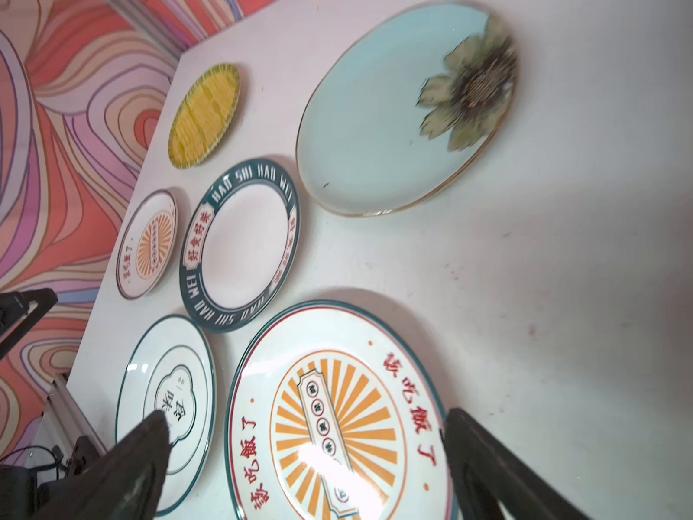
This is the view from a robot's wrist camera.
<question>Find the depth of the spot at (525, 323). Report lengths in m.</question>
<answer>0.205 m</answer>
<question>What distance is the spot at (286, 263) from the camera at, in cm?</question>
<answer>28.9 cm</answer>
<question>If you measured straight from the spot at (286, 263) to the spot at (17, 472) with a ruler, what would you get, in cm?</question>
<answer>39.8 cm</answer>
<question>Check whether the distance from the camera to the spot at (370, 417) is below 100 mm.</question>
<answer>no</answer>
